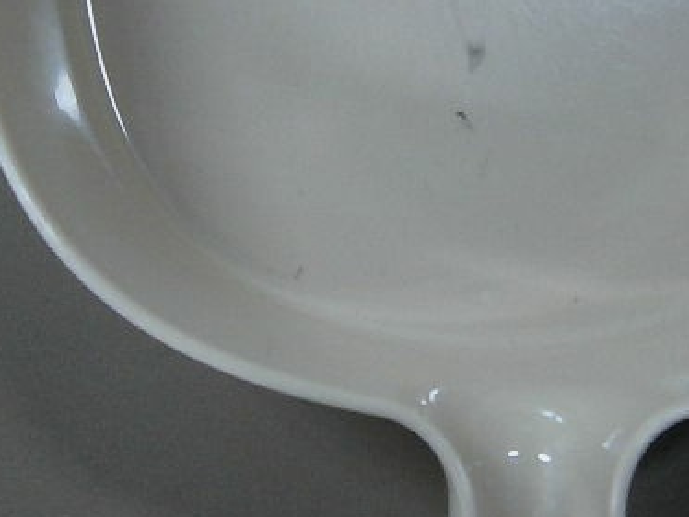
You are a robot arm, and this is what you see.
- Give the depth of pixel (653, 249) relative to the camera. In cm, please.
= 20.6
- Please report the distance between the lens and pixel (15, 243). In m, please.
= 0.211
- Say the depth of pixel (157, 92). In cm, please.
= 21.2
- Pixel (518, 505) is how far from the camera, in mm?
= 164
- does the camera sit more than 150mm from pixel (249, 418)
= Yes
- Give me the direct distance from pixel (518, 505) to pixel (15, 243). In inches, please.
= 5.1
